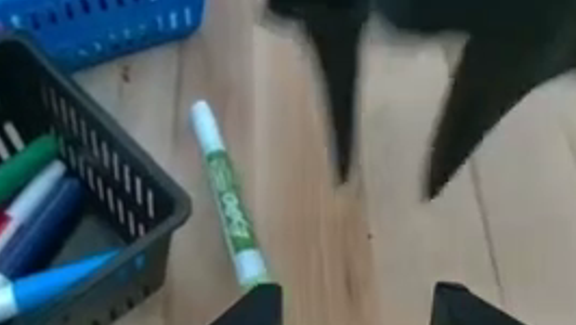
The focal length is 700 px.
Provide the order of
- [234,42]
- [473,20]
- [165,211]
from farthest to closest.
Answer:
[234,42] > [165,211] > [473,20]

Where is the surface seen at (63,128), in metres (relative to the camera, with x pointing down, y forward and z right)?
(-0.012, 0.265, -0.084)

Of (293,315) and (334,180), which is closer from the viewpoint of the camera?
(293,315)

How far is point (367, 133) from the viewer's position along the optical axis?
0.299 m

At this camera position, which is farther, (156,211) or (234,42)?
(234,42)

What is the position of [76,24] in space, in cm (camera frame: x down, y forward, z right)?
(-5.8, 30.1, -8.9)

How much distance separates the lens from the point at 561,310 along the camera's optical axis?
0.809ft

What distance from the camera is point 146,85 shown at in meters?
0.319

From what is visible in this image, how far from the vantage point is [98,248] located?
26.7 cm

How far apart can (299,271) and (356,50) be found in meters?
0.088

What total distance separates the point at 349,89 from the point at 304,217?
6.7 cm

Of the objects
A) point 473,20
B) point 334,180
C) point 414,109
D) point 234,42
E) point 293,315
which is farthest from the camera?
point 234,42

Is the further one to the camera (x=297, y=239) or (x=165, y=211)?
(x=297, y=239)

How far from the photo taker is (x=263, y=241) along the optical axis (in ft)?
0.880

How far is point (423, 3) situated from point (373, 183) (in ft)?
0.469

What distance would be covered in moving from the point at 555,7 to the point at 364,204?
14.3 cm

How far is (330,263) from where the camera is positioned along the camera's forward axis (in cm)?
26.2

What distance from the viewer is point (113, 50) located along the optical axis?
1.060ft

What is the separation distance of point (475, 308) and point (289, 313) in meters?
0.162

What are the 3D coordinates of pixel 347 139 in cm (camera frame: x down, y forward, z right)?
(-0.8, 24.3, 2.0)

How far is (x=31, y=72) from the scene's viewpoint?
0.262 m

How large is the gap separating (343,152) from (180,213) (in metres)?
0.062

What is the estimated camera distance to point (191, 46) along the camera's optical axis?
13.10 inches
